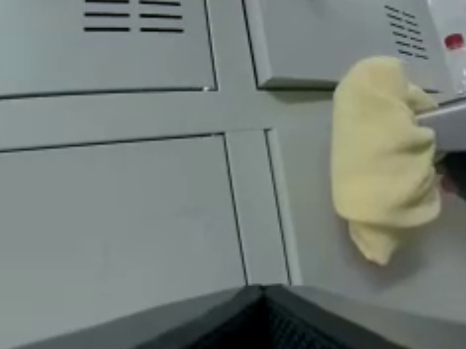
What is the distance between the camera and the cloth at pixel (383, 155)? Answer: The distance from the camera to the cloth at pixel (383, 155) is 16.2 centimetres.
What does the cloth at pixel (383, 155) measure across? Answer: Width-wise, the cloth at pixel (383, 155) comes in at 6.0 centimetres.
